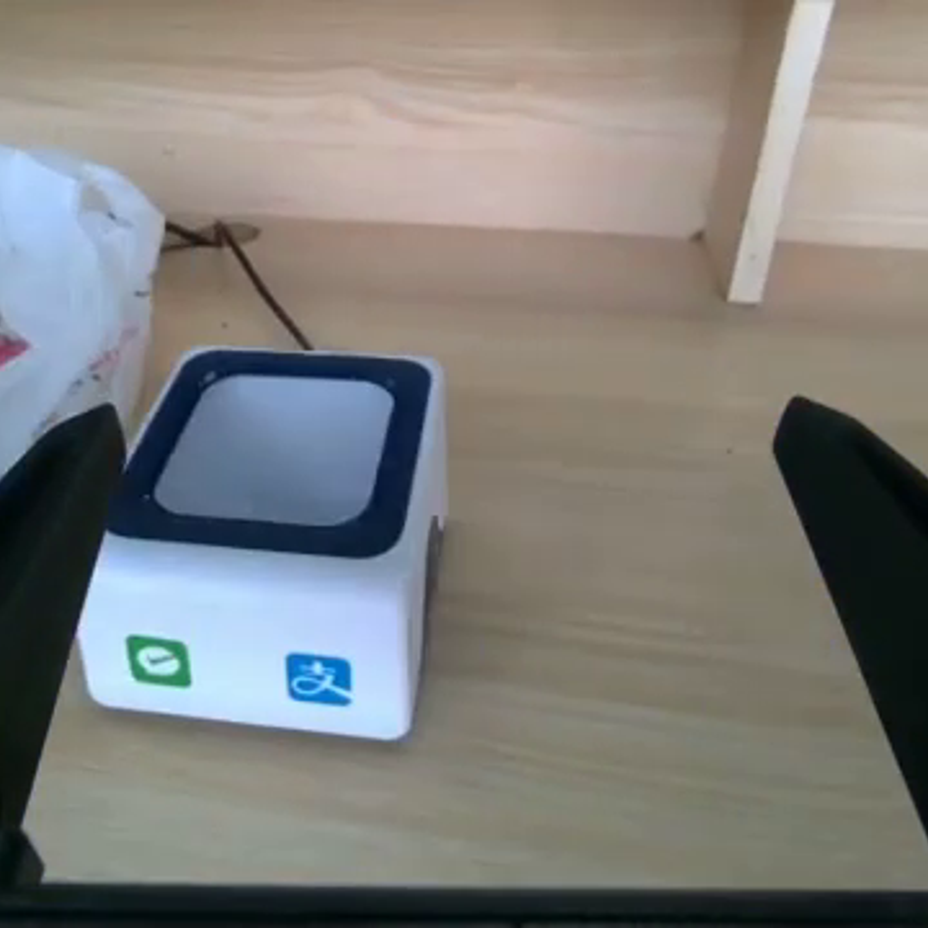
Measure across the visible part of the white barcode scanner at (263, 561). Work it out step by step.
Real size: about 12.3 cm
Edges: (244, 722), (288, 353)
Apparent size = sqrt((288 - 244)^2 + (722 - 353)^2) = 372 px
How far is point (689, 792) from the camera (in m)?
0.24
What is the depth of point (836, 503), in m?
0.11
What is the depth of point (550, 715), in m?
0.26
